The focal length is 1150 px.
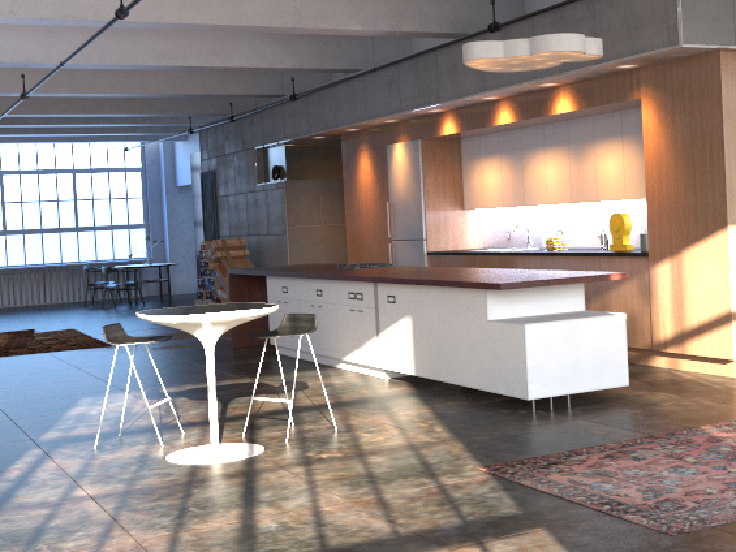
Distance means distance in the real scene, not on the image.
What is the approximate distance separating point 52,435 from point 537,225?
651cm

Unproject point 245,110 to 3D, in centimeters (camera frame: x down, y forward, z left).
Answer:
(-268, 1885, 196)

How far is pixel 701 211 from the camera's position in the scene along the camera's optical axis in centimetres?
950

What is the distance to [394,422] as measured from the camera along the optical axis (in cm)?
835

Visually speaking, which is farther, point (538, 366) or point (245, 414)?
point (245, 414)

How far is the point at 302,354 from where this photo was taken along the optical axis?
12.6 m

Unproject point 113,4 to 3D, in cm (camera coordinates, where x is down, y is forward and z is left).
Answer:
(-256, 1108, 238)

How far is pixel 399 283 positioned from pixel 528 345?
1874mm

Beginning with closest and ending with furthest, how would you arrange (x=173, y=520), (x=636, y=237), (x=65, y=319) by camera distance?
(x=173, y=520), (x=636, y=237), (x=65, y=319)

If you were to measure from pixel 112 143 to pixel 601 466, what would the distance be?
22.3 metres

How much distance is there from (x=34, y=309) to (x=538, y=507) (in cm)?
2062

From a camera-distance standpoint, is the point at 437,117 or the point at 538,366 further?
the point at 437,117

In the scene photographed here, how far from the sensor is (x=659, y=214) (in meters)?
10.0

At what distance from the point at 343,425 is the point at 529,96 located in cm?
492

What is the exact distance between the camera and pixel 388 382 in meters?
10.5

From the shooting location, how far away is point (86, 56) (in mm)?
13840

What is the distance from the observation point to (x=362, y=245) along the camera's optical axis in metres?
16.1

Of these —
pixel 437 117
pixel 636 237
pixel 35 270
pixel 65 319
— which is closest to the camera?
pixel 636 237

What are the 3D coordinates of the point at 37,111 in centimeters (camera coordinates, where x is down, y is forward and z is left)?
(-267, 1919, 531)

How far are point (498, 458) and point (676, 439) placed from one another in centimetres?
114

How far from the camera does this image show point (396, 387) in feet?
33.1

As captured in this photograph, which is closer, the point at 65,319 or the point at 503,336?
the point at 503,336

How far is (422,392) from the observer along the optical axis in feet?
31.8
